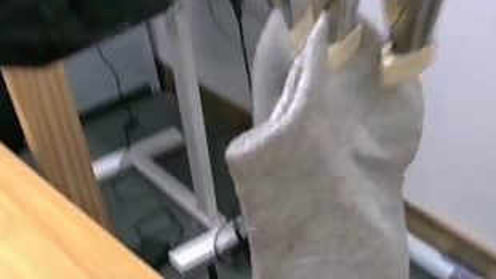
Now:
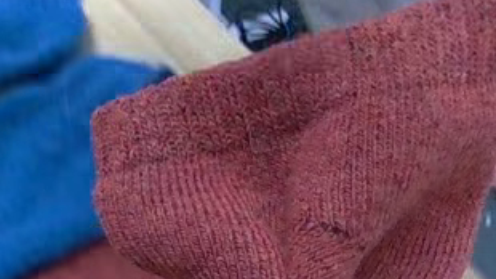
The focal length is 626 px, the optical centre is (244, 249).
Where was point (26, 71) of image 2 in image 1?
out of view
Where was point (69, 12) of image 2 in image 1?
out of view
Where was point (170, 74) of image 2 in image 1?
out of view
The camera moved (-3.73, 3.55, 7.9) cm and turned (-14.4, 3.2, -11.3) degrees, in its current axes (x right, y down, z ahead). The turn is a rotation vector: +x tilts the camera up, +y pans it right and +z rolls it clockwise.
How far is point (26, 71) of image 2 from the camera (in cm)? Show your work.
Match in image 1: out of view, so can't triangulate
Depth ≈ 25.1 cm
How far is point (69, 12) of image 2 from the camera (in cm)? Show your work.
Match in image 1: out of view, so can't triangulate
Depth ≈ 26.9 cm
